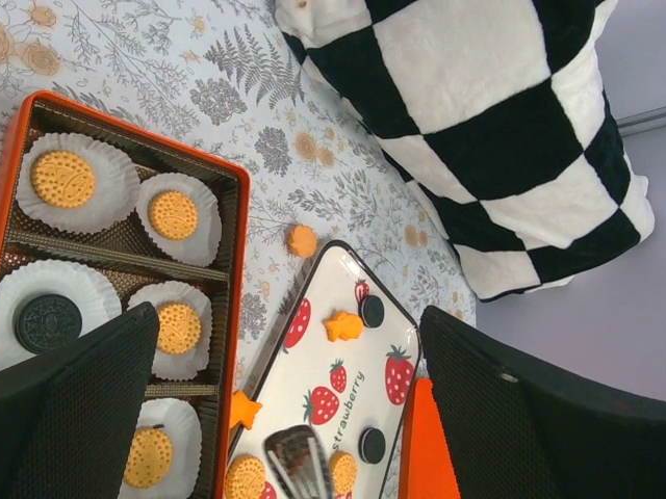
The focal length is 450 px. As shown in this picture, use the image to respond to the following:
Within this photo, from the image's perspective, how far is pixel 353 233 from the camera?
64.9cm

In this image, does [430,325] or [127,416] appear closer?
[127,416]

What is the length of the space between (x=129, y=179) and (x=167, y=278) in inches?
3.71

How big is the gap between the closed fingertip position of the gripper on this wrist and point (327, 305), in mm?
435

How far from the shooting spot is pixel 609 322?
83.0 centimetres

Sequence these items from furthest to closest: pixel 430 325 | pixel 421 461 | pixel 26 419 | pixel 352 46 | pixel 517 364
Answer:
pixel 421 461, pixel 352 46, pixel 430 325, pixel 517 364, pixel 26 419

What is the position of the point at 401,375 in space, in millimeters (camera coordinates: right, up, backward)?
(102, -192, -686)

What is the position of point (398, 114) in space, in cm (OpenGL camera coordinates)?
(8.2, 17.3, -58.4)

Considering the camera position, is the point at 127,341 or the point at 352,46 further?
the point at 352,46

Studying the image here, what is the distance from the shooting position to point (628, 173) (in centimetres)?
71.8

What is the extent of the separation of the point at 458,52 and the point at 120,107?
367 millimetres

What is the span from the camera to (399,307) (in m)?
0.695

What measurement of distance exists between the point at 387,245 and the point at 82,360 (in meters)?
0.634

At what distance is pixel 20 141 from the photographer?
0.960 ft

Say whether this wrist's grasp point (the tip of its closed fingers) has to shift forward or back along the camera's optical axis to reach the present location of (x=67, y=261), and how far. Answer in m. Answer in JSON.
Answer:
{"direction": "forward", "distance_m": 0.186}

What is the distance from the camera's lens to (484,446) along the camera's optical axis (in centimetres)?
10.1

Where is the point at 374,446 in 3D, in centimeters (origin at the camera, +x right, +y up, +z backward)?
(5.4, -26.5, -60.3)

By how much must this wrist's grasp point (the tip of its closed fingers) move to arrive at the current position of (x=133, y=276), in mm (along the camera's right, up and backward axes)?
(-164, -3, -238)

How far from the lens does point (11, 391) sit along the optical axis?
0.234ft

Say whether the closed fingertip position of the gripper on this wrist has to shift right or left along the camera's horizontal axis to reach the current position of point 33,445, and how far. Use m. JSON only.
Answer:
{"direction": "left", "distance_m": 0.038}

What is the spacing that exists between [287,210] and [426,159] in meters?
0.215

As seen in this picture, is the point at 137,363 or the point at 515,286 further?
the point at 515,286

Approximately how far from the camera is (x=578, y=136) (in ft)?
1.969

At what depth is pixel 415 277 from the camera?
76.1 cm

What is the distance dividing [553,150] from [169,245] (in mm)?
493

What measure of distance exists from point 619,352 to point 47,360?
922 mm

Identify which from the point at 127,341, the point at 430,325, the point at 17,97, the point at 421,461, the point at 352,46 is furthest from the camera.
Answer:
the point at 421,461
